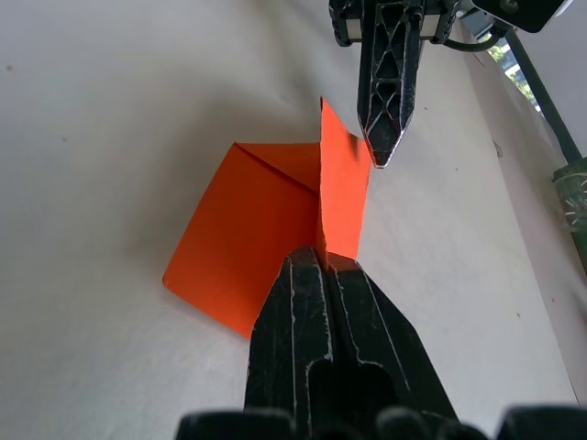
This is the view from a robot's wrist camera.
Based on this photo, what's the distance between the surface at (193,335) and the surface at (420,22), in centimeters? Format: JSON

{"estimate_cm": 15.1}

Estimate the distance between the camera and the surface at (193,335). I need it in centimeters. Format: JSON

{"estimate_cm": 11.5}

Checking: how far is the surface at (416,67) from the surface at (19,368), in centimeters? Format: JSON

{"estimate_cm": 16.7}

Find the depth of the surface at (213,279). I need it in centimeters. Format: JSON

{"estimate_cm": 12.0}

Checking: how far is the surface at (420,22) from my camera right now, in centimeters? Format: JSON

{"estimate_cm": 14.9}

